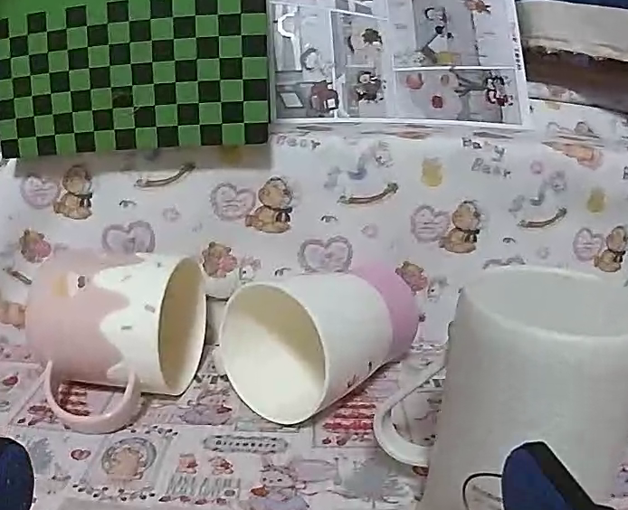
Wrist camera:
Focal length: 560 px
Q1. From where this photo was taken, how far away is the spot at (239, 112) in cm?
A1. 32.0

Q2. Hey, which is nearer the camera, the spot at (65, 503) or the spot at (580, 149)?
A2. spot at (65, 503)

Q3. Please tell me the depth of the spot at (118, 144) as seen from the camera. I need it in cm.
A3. 32.0

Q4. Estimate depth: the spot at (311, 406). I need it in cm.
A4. 29.8

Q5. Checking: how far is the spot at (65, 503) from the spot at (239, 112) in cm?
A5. 23.4

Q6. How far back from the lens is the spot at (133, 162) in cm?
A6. 34.1

